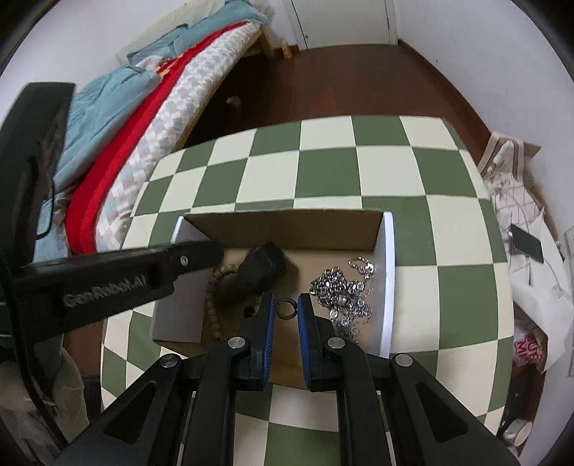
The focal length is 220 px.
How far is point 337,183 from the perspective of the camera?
0.24 m

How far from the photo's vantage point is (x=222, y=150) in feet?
1.07

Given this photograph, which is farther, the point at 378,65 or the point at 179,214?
the point at 378,65

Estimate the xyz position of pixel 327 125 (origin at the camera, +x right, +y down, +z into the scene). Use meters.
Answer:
(0.060, -0.173, 0.286)

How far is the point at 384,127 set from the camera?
25.8cm

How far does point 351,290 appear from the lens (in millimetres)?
190

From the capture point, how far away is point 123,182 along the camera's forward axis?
382 mm

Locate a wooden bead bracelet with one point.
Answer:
(209, 303)

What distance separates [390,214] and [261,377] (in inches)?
4.96

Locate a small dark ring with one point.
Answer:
(286, 309)

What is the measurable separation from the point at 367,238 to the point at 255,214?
3.73 inches

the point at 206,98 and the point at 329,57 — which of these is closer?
the point at 206,98

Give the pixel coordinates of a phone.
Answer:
(527, 244)

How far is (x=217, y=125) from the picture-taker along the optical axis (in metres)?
1.16

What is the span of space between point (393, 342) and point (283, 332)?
102 mm

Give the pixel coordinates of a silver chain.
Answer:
[341, 290]

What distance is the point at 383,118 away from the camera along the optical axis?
10.45 inches

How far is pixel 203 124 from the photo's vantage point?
48.22 inches

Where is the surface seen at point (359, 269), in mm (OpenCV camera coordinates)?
(69, 24, 197)

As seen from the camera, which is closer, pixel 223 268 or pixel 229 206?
pixel 223 268

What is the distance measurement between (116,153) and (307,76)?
1.31 m

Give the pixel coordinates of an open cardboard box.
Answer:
(388, 272)
